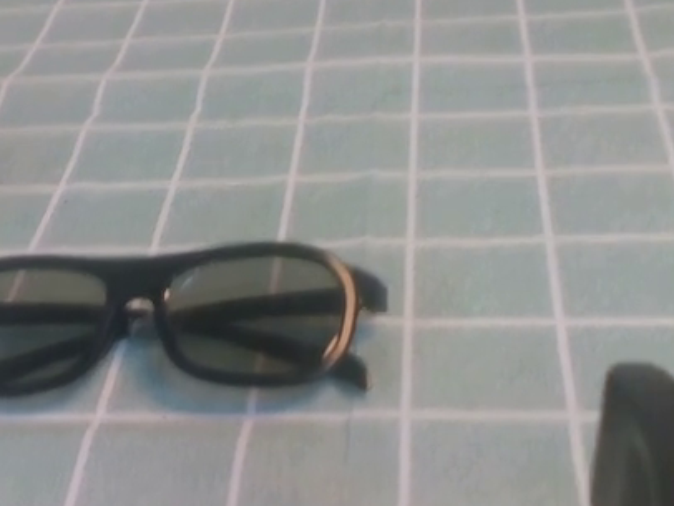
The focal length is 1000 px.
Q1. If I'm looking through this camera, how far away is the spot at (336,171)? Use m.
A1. around 0.393 m

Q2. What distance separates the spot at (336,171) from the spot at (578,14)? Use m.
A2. around 0.156 m

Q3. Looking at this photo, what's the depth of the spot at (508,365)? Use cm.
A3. around 31.0 cm

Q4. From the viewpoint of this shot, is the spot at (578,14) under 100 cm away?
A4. yes

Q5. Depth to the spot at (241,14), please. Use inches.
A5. around 19.7 in

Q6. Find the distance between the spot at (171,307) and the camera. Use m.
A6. around 0.319 m

